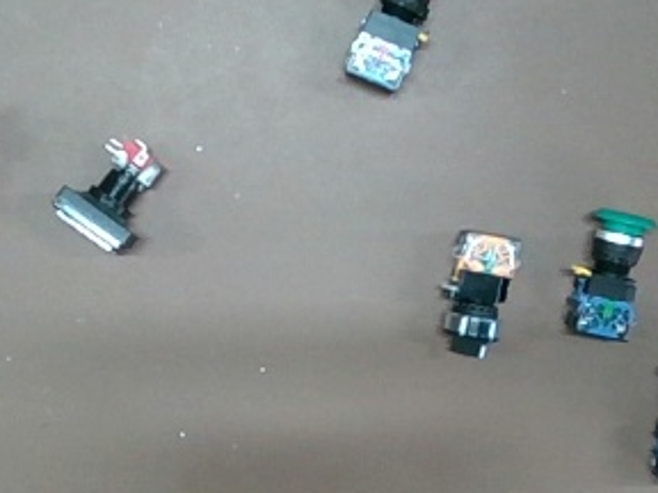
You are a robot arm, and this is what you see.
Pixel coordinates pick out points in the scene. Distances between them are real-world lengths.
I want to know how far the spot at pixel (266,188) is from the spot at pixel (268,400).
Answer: 13.6 cm.
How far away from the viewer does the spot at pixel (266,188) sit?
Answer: 55.6 cm.
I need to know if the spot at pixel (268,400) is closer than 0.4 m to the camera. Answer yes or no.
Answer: No.
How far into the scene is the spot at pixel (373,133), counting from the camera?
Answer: 55.6 cm.
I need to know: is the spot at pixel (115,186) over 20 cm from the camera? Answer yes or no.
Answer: Yes.
